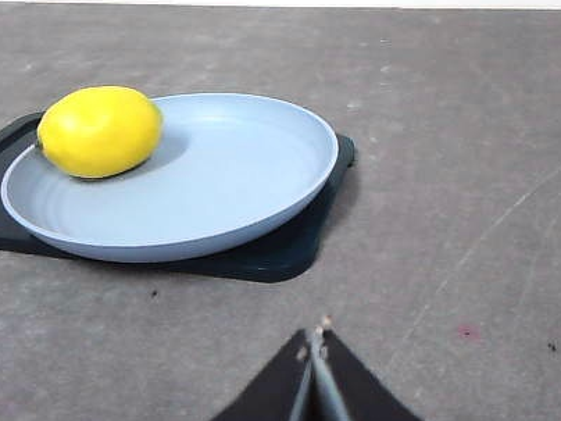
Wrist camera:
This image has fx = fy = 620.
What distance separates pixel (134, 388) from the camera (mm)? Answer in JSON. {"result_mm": 277}
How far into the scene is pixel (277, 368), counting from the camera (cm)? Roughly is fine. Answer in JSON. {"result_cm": 11}
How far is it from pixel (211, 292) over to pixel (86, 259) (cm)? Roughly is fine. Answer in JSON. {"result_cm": 8}
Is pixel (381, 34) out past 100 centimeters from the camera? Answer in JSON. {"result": false}
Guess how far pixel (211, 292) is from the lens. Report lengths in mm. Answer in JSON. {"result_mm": 327}
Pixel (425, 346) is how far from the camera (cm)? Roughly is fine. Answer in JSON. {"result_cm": 28}
